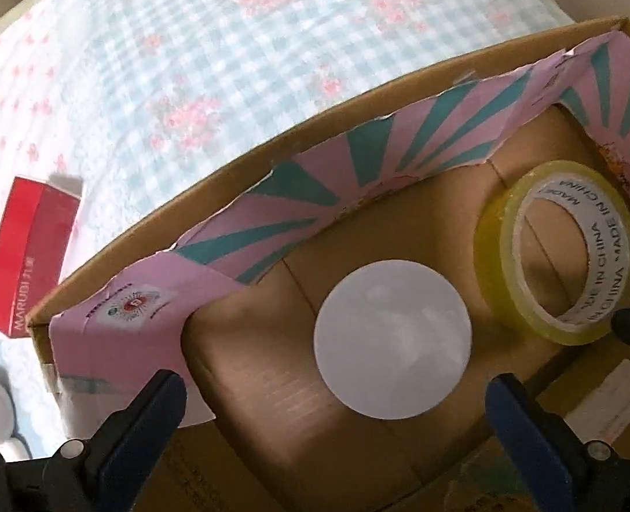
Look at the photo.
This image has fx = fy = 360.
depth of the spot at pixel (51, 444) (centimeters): 19
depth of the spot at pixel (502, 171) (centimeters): 19
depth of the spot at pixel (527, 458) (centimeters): 7
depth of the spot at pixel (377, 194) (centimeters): 19
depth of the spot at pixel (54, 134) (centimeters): 21
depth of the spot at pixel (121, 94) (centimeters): 21
